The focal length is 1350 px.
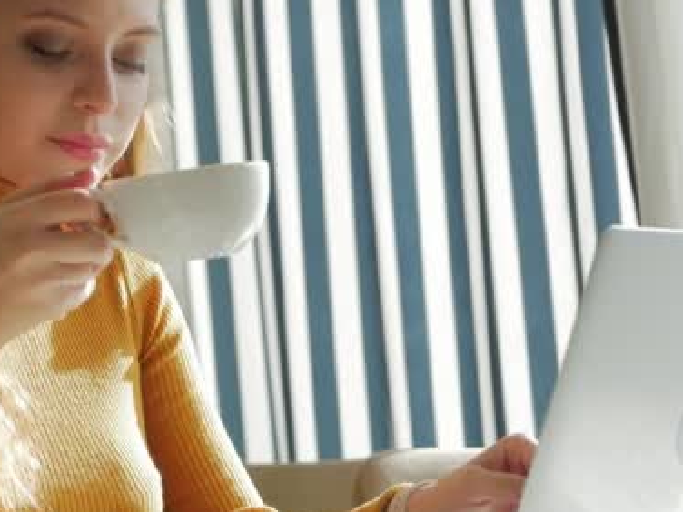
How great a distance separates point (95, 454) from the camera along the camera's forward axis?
1.36 metres

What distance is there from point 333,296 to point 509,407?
1.95ft

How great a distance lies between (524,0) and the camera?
3088mm

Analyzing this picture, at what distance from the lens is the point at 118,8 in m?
1.31

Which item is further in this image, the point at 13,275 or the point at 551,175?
the point at 551,175

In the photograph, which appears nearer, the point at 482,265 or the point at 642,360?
the point at 642,360

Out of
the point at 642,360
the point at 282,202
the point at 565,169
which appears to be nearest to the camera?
the point at 642,360

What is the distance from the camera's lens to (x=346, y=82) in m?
3.46

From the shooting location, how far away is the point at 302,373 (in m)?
3.62

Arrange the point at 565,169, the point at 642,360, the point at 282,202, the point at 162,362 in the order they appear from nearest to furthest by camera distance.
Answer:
the point at 642,360
the point at 162,362
the point at 565,169
the point at 282,202

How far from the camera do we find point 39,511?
4.16ft

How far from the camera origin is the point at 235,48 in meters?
3.73

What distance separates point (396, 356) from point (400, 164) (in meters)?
0.48

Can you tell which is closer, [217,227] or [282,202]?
[217,227]

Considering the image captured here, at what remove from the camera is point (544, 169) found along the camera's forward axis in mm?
3076

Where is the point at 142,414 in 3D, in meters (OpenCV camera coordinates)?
(-0.23, 0.18, 1.53)

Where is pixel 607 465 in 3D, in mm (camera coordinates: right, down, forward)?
(164, 130, 846)

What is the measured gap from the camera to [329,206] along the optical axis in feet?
11.5

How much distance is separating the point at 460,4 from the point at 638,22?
455 millimetres

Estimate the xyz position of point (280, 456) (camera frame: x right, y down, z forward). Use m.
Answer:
(-0.17, 0.55, 3.67)

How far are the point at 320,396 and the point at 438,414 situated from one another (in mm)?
368

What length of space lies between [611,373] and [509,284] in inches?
92.1

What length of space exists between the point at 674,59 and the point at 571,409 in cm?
217
